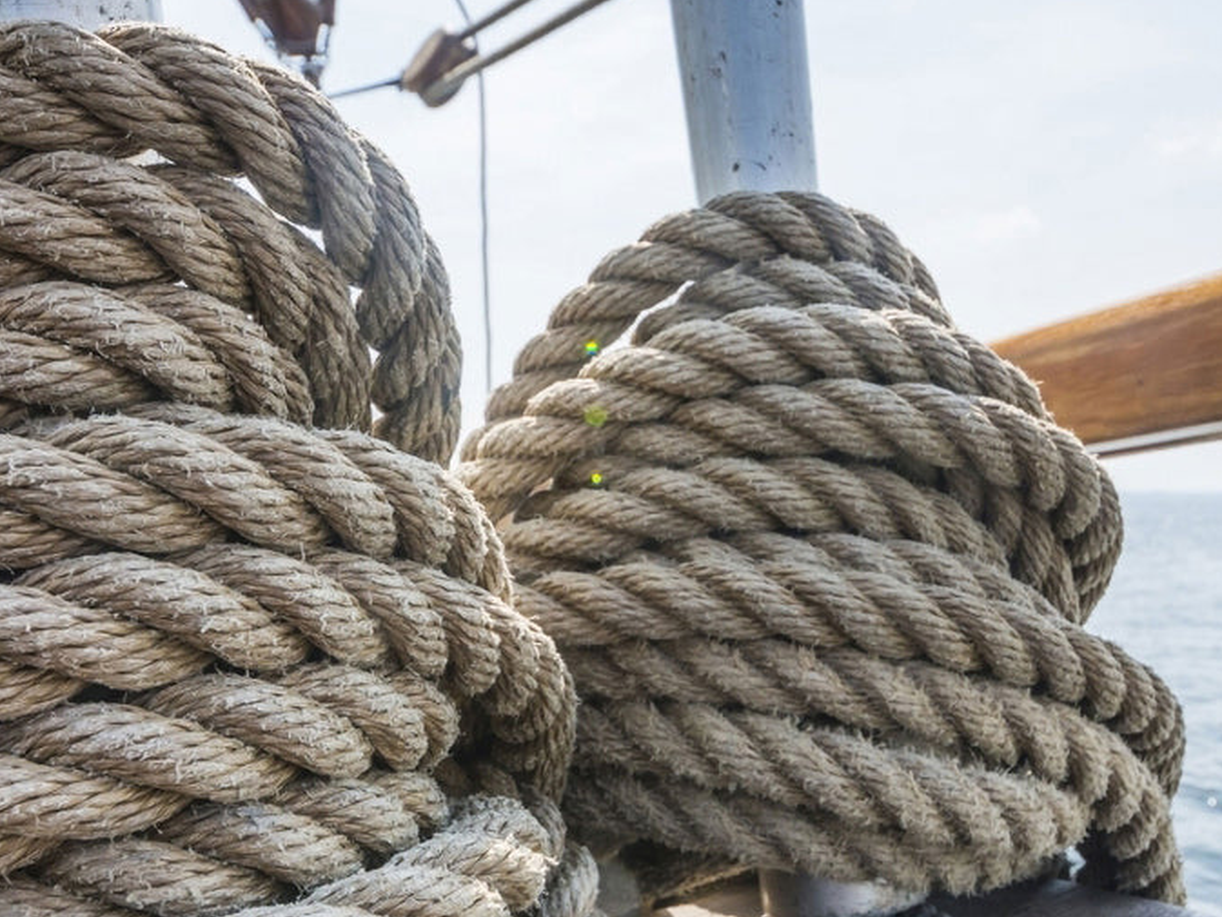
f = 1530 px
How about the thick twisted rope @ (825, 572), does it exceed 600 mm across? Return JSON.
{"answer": false}
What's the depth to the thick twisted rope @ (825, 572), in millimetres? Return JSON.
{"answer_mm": 601}
